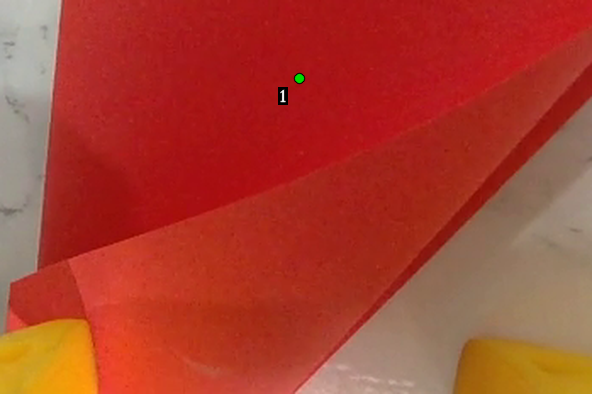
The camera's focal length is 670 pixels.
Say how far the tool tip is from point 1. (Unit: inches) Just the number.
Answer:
1.5
